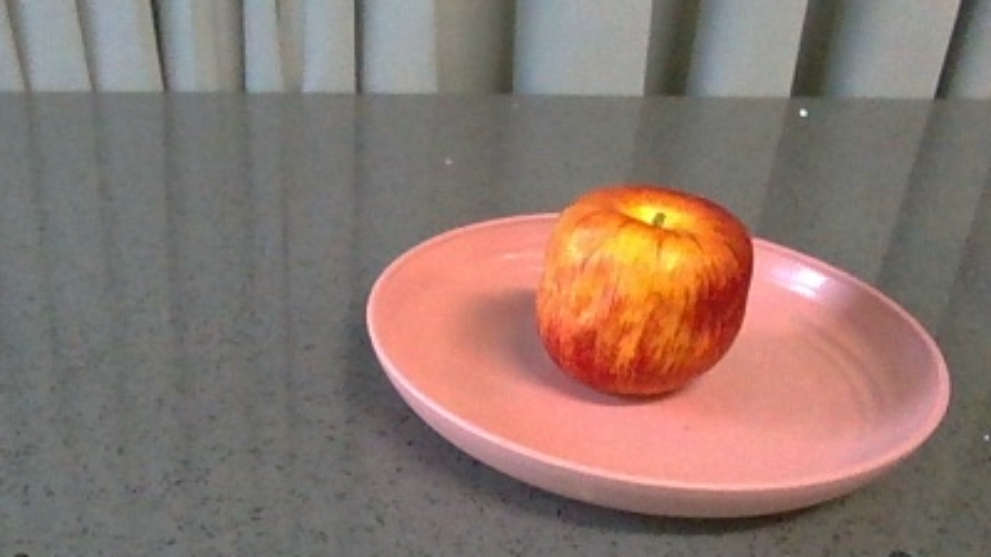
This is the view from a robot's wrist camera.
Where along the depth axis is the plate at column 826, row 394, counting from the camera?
Approx. 34.4 cm.
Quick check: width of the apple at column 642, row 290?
Approx. 6.7 cm.
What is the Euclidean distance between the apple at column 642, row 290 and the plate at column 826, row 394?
Approx. 9.1 cm.
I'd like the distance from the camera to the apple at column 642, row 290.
Approx. 30.6 cm.
